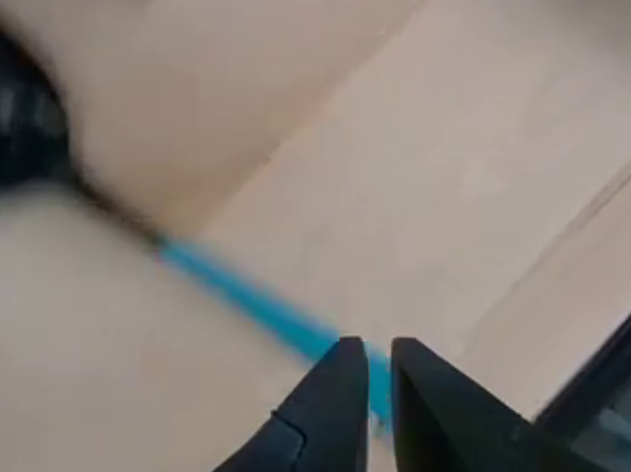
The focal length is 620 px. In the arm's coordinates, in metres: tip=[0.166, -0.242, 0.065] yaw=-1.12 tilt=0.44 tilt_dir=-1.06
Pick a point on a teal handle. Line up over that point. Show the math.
Teal handle: pixel (300, 332)
Where the gripper would land: (257, 258)
Error right in the picture ≈ 0.012 m
Error up in the picture ≈ -0.025 m
Picture right, in the arm's axes = (cos(yaw), sin(yaw)) = (cos(-1.12), sin(-1.12)) = (0.436, -0.900)
Picture up, in the arm's axes = (-sin(yaw), cos(yaw)) = (0.900, 0.436)
Move = error right · picture right + error up · picture up = 0.012 · (0.436, -0.900) + (-0.025) · (0.900, 0.436) = (-0.017, -0.022) m
Target = tip + move = (0.166, -0.242) + (-0.017, -0.022) = (0.149, -0.264) m
Distance to move = √((-0.017)² + (-0.022)²) = 0.028 m
Lined up before moving (within 0.02 m)? 0.028 ≥ 0.02, so no
